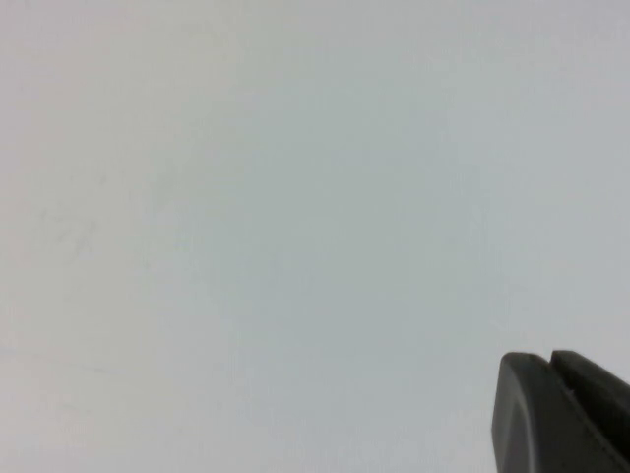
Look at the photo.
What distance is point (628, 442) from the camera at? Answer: Roughly 9 cm.
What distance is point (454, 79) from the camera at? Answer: Roughly 66 cm.
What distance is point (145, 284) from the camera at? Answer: Roughly 68 cm.
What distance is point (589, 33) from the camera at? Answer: Roughly 65 cm.
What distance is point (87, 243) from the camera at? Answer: Roughly 69 cm.
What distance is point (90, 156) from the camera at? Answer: Roughly 69 cm.
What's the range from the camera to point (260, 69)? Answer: 68 cm from the camera.
